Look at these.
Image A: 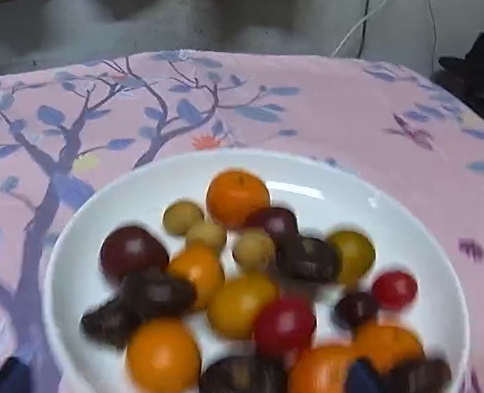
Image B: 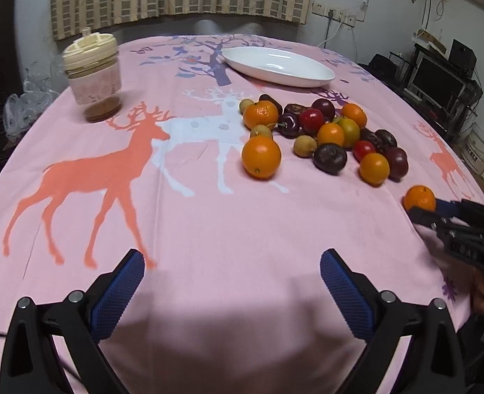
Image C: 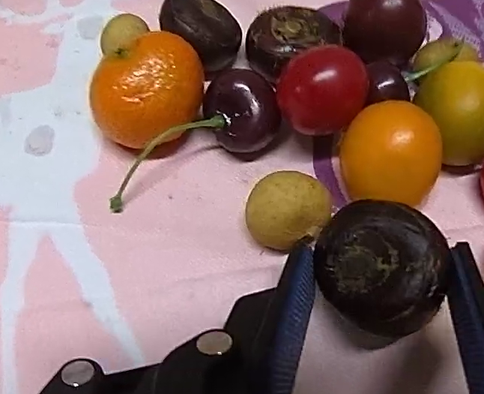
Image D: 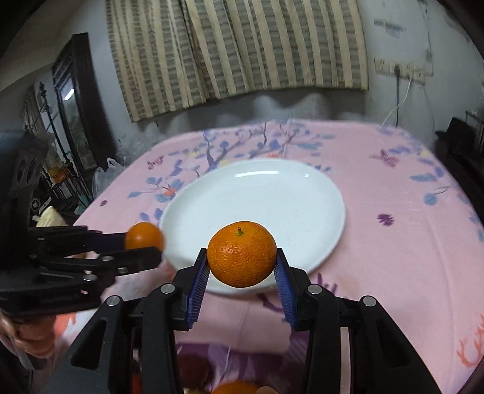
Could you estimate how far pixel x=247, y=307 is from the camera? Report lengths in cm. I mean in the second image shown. 12.6
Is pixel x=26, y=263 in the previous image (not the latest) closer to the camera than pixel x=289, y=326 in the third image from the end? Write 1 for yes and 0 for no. 0
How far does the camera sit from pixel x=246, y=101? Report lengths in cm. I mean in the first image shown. 47.5
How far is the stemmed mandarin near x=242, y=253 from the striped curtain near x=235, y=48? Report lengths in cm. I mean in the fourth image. 91.1
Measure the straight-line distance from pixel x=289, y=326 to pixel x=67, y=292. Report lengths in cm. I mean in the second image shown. 16.0
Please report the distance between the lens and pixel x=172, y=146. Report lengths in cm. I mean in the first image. 37.2
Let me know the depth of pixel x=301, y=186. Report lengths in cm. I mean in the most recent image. 29.1
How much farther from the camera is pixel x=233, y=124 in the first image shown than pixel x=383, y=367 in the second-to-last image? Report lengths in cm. 29.2
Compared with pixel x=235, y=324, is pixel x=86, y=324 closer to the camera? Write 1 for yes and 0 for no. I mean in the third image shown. 0
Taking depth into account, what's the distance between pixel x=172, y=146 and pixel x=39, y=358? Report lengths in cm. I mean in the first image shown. 22.5
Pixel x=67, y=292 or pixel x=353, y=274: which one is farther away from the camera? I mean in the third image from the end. pixel x=67, y=292
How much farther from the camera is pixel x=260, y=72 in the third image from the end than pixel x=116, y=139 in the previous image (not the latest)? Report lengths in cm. 17.5
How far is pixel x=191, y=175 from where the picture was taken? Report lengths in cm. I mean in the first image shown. 31.9
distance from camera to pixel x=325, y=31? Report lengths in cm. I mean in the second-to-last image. 17.7
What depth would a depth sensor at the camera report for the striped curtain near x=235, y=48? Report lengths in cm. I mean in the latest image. 67.1
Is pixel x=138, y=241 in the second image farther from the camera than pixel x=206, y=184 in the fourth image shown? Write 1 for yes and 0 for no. 0
